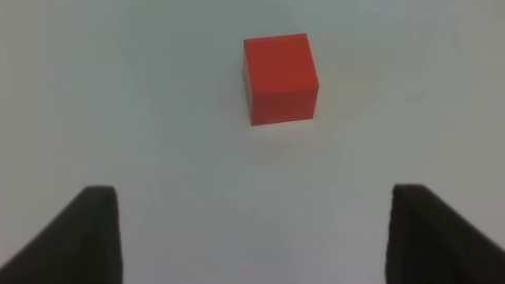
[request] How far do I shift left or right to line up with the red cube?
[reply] right 1.8 centimetres
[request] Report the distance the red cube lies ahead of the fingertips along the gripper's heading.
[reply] 21.7 centimetres
